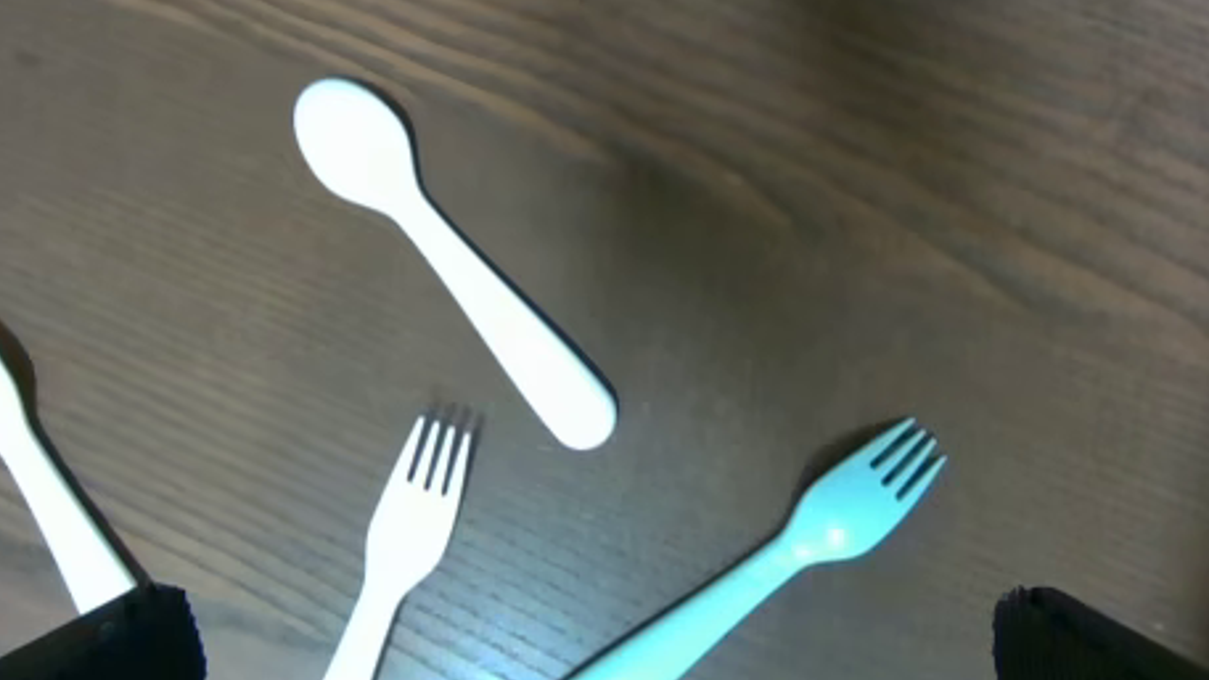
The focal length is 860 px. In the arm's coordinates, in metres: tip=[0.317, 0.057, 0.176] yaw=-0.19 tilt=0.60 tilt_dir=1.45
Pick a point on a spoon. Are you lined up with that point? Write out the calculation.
Spoon: pixel (353, 133)
Spot straight below the gripper: (608, 514)
Error right in the image ≈ -0.088 m
Error up in the image ≈ 0.129 m
Image right, in the arm's axes = (cos(yaw), sin(yaw)) = (cos(-0.19), sin(-0.19)) = (0.982, -0.189)
Image up, in the arm's axes = (-sin(yaw), cos(yaw)) = (0.189, 0.982)
Move = error right × image right + error up × image up = -0.088 × (0.982, -0.189) + 0.129 × (0.189, 0.982) = (-0.062, 0.143) m
Goal = tip + move = (0.317, 0.057) + (-0.062, 0.143) = (0.255, 0.200) m
Distance to move = √((-0.062)² + 0.143²) = 0.156 m
Lined up (within 0.02 m)? 0.156 ≥ 0.02, so no
